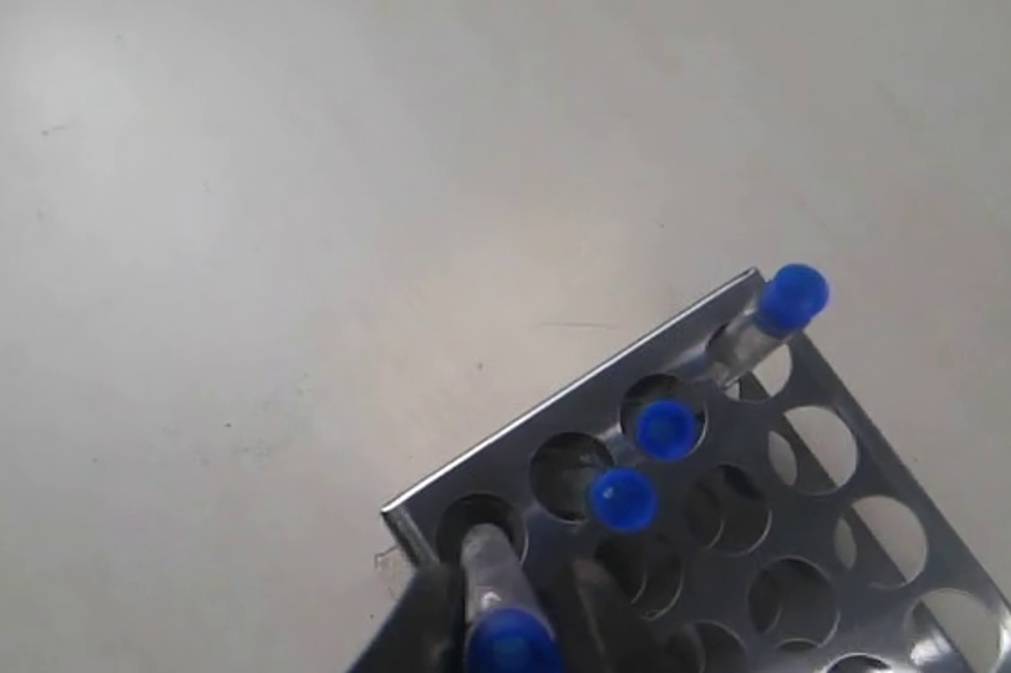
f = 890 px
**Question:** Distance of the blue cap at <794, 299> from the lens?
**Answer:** About 18.0 centimetres from the camera.

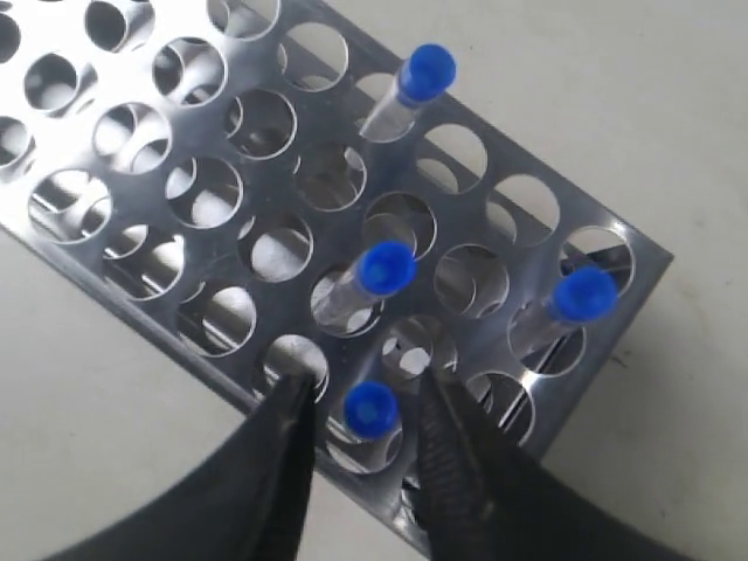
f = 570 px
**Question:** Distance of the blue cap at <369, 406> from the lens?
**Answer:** About 15.0 centimetres from the camera.

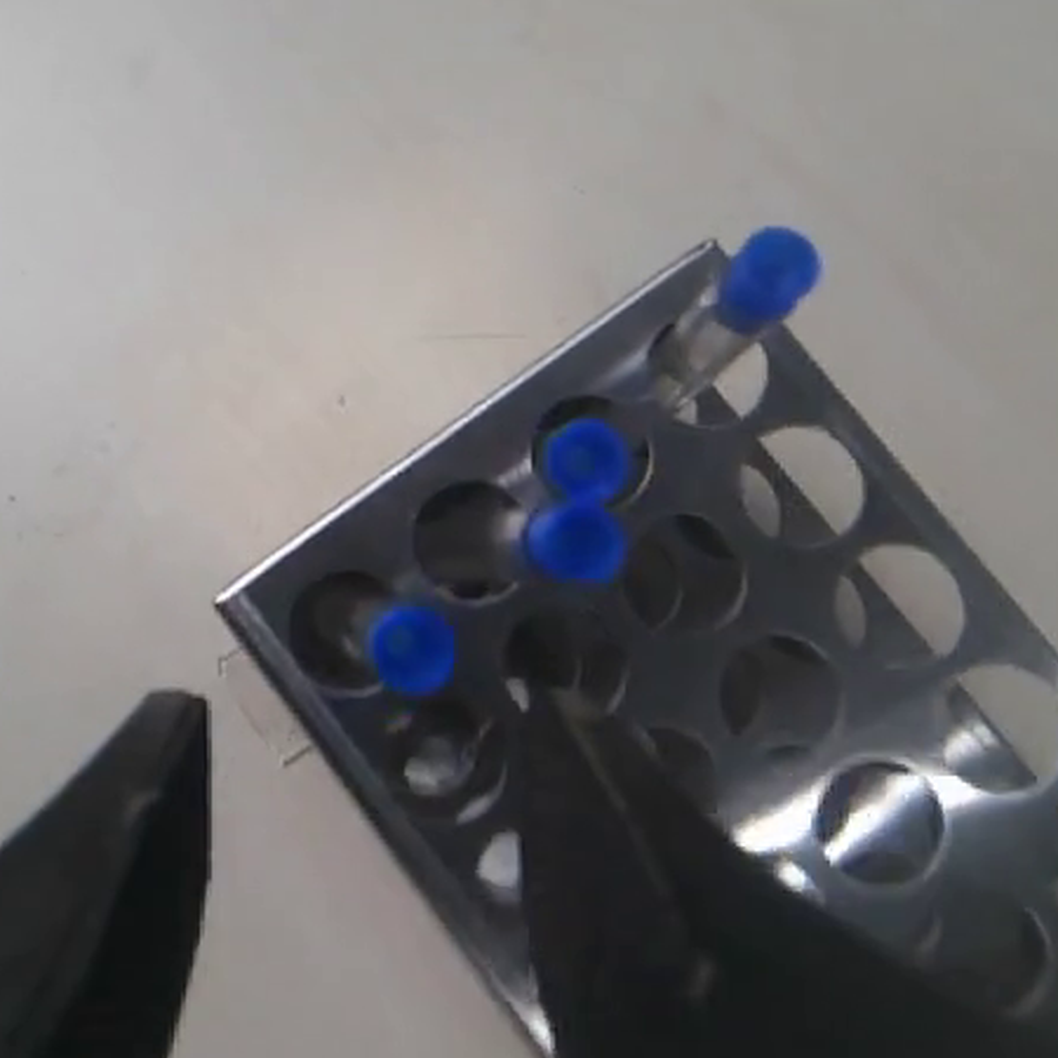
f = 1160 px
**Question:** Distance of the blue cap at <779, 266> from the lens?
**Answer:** About 16.4 centimetres from the camera.

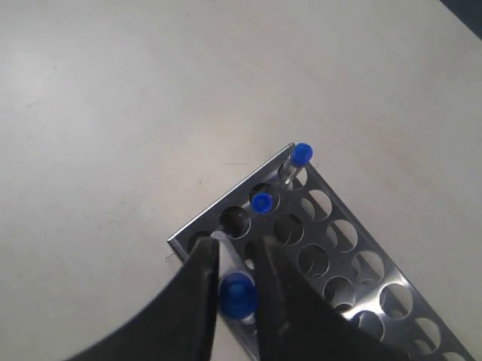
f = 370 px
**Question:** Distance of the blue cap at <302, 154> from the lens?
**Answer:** About 22.1 centimetres from the camera.

